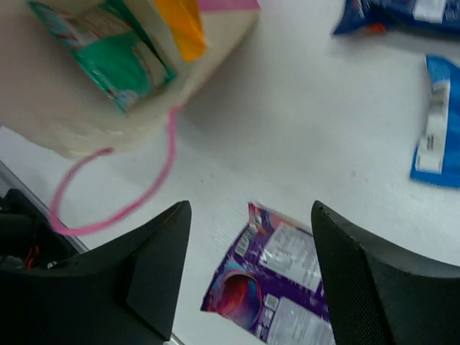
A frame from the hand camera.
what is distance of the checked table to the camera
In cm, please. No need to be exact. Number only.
not in frame
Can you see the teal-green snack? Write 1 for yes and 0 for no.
1
